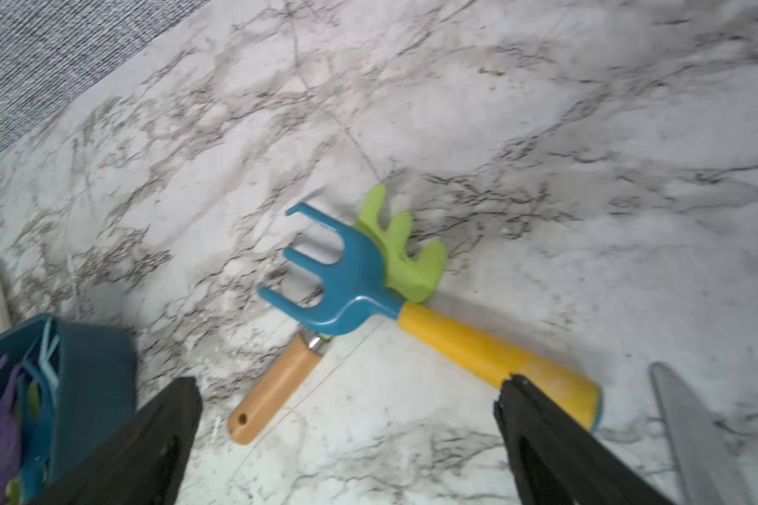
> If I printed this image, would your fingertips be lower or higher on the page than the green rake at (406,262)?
In the image, the fingertips appear lower than the green rake at (406,262).
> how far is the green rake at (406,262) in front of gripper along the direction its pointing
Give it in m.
The remaining forward travel before the fingers are even with the green rake at (406,262) is 0.118 meters.
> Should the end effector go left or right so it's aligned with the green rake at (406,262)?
Relative to my fingers, the green rake at (406,262) is on my right.
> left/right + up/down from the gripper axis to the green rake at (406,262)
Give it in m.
Aligning the claw with the green rake at (406,262) in the gripper's frame takes 0.038 meters to the right and 0.034 meters down.
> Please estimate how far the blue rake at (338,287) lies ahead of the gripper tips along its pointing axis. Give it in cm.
The axial distance from the jaws to the blue rake at (338,287) is 10.9 centimeters.
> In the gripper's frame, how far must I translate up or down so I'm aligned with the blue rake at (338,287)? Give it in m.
In gripper coordinates, the vertical correction needed to align with the blue rake at (338,287) is 0.047 meters down.
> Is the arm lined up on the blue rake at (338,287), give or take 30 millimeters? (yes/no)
no
